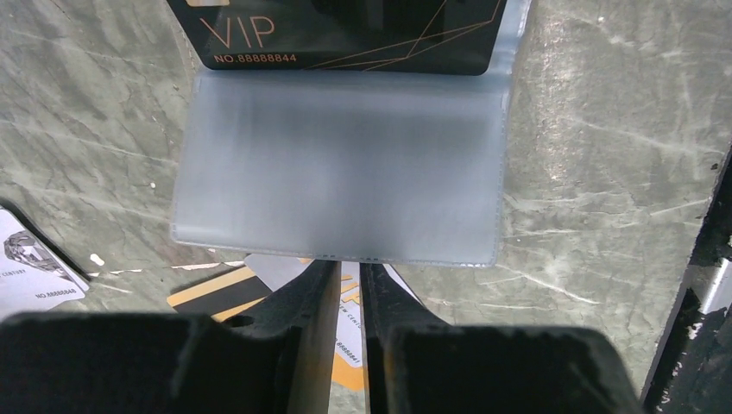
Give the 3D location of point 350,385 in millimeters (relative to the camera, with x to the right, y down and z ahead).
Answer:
(-8, 100, 211)

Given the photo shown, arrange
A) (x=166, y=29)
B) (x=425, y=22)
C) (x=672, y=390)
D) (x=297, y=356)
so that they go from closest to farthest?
(x=297, y=356) → (x=425, y=22) → (x=166, y=29) → (x=672, y=390)

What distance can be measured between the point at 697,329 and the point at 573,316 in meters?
0.05

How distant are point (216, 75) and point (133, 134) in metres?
0.05

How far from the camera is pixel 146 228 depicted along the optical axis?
0.531 ft

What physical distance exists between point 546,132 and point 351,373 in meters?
0.16

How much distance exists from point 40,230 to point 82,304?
4.8 cm

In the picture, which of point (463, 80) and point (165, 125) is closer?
point (463, 80)

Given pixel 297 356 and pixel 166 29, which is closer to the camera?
pixel 297 356

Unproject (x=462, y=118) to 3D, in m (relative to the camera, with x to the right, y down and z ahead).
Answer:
(0.030, -0.028, 0.113)

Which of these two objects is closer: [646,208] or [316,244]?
[316,244]

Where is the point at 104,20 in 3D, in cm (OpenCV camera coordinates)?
(-8.2, -5.9, 11.6)

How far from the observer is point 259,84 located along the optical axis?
0.11 meters

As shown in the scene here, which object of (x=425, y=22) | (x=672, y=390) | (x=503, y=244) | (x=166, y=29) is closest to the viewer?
(x=425, y=22)

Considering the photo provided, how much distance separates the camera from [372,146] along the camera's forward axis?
0.12 m

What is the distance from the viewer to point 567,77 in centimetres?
11.2

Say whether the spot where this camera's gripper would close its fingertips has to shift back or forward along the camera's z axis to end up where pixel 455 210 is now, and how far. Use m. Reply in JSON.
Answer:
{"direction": "back", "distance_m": 0.035}

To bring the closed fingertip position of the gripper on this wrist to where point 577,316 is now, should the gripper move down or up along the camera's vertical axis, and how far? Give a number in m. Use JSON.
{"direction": "down", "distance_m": 0.030}

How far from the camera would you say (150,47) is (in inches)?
4.69

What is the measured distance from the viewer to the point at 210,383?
36 mm

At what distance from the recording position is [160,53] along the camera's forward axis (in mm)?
120

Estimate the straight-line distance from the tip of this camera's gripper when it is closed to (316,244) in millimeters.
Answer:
39

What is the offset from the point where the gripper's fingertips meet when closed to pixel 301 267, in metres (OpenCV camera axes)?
(-0.022, 0.008, 0.014)

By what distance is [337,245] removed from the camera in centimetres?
11.1

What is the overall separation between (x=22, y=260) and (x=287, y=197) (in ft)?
0.49

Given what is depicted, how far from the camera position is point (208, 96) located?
116 millimetres

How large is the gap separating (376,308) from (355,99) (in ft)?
0.21
